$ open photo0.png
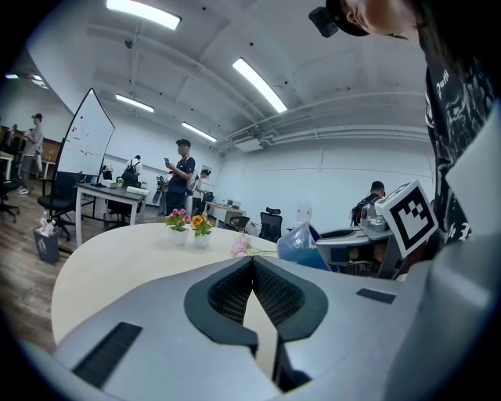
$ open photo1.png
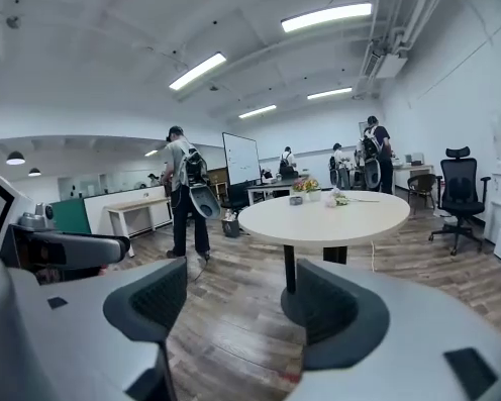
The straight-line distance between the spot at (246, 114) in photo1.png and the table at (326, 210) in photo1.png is 4.67 m.
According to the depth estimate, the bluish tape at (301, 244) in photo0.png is 0.13 m from the camera.
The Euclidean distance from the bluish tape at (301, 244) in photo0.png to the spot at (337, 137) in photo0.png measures 3.07 m.
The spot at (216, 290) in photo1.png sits 1.34 m from the camera.
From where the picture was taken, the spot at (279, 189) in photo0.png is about 3.35 m away.
